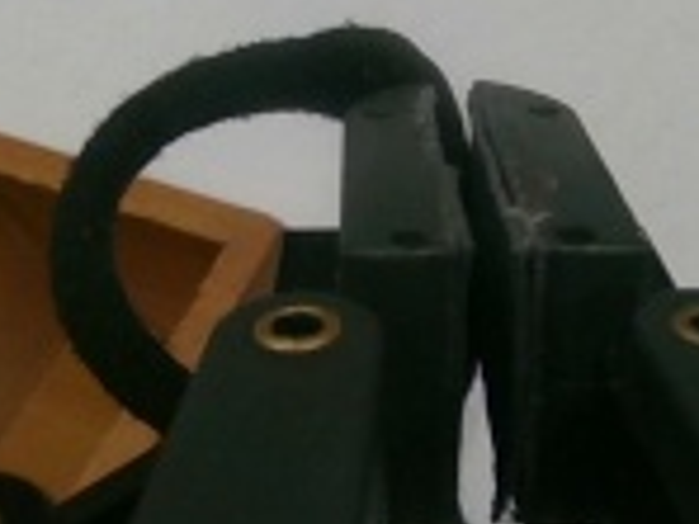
Query: Figure out the depth difference between the point at (63,21) and the closer point at (196,257)
Answer in cm.
Result: 10.1
Query: The point at (271,356) closer than the point at (370,143)? (yes/no)
Result: yes
Query: how far away is the point at (35,59) from the camera in this shot
Answer in cm.
Result: 25.7
Query: How far does the point at (512,431) lie from the point of view of this shot? Answer in cm.
Result: 8.7
Query: How far away from the viewer does the point at (573,431) sit? Answer in cm.
Result: 8.6
Query: How much is the distance from the point at (573,431) to the point at (271,356)? Answer in cm.
Result: 2.8
Query: What's the distance between the point at (63,21) and the point at (196,257)? Answer in cm.
Result: 12.7
